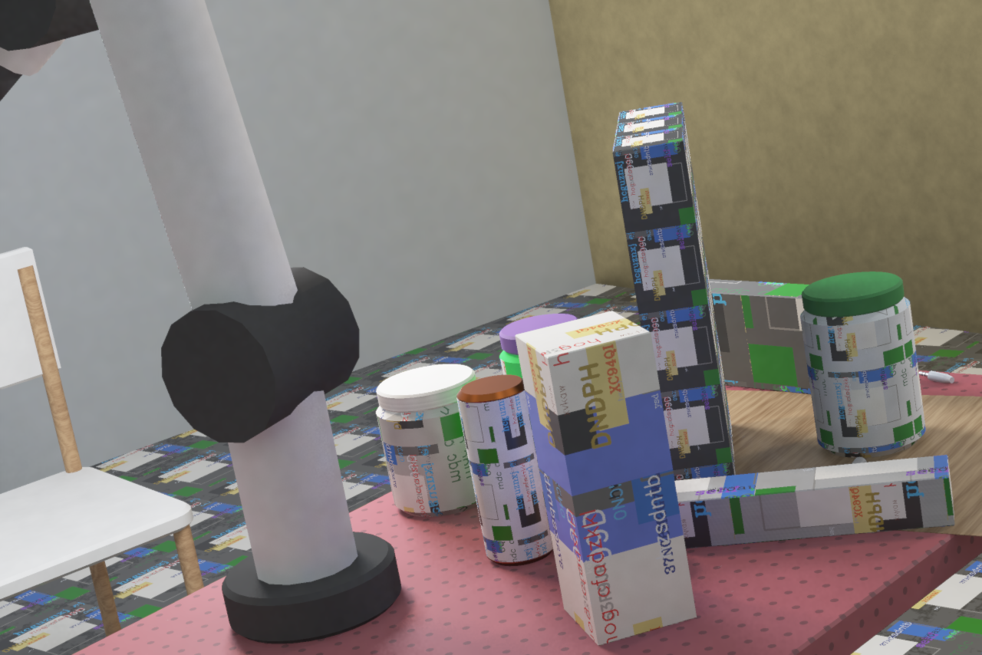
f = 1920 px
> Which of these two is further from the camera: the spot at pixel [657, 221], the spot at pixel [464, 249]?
the spot at pixel [464, 249]
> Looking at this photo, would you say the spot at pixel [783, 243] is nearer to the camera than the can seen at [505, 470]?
no
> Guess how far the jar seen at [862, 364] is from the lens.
around 1.47 m
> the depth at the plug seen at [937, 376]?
around 1.64 m
